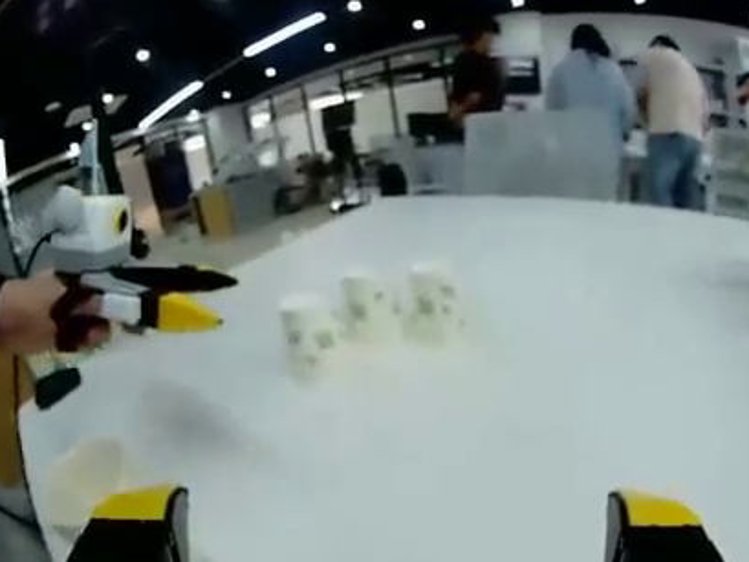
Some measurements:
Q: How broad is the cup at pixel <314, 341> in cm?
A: 5.7
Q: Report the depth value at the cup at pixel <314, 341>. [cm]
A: 36.3
